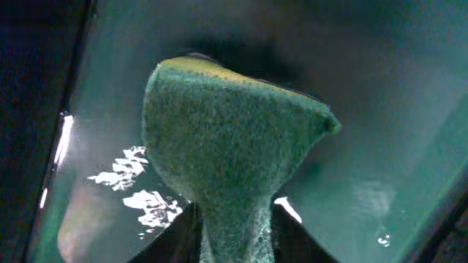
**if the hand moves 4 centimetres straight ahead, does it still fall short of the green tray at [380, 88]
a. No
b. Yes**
a. No

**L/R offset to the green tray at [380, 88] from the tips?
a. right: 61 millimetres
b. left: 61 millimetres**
a. right: 61 millimetres

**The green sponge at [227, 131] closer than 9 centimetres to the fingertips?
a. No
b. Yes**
b. Yes

